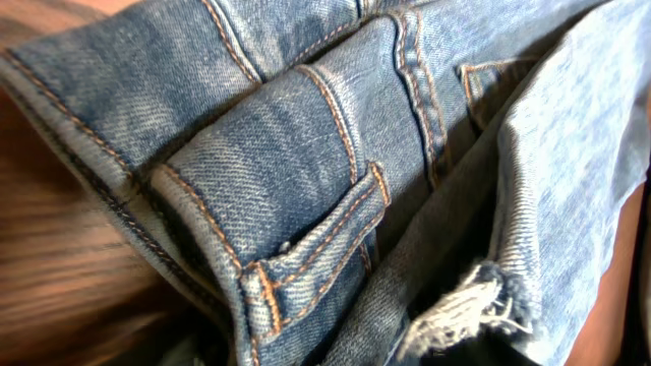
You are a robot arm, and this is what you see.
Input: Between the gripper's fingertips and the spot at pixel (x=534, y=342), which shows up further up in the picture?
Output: the gripper's fingertips
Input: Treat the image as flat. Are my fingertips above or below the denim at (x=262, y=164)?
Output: below
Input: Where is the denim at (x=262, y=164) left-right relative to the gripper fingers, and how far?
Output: left by 0.6 in
